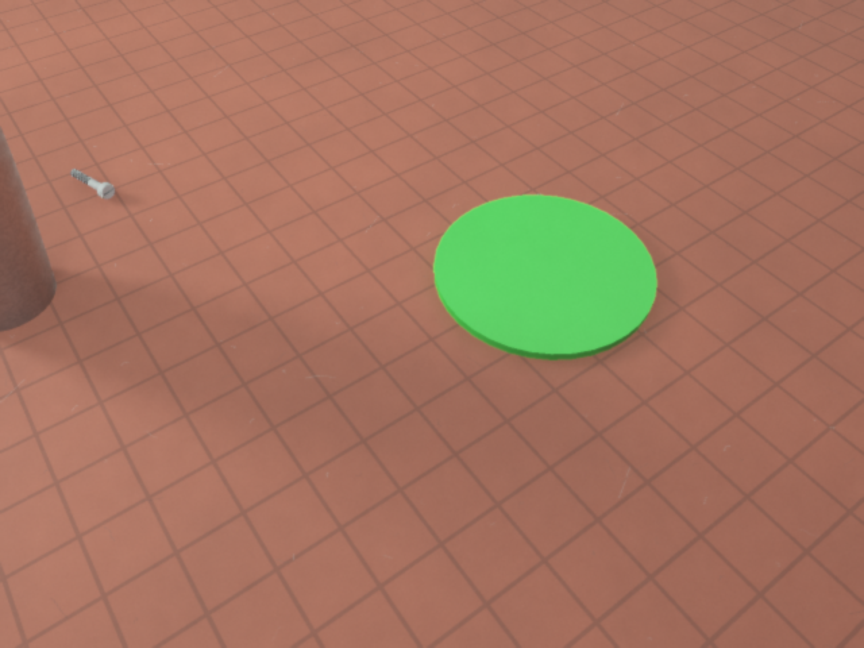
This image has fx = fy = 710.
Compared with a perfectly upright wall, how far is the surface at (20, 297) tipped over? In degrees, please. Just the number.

9

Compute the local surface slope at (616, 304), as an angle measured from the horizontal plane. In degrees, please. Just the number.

0

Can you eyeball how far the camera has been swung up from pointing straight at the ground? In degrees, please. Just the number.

40

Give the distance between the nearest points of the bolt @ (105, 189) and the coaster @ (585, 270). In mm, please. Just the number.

157

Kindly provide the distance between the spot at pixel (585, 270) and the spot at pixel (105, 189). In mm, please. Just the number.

223

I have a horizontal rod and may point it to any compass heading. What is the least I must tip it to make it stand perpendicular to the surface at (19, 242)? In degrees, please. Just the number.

8

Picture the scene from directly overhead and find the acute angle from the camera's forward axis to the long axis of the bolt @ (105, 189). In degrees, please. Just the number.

56

